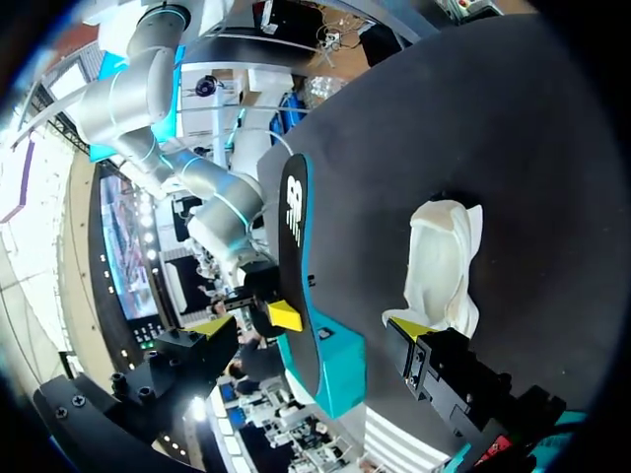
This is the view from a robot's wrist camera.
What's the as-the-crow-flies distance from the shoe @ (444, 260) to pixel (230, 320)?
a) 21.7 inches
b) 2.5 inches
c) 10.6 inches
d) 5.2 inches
c
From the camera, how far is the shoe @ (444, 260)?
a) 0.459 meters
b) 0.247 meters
b
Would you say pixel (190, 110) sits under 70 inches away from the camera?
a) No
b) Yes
b
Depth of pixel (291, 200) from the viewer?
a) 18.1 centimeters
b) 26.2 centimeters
a
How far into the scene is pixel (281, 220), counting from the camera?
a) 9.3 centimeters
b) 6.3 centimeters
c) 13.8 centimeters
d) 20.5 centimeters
d
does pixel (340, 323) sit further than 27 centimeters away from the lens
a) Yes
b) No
a
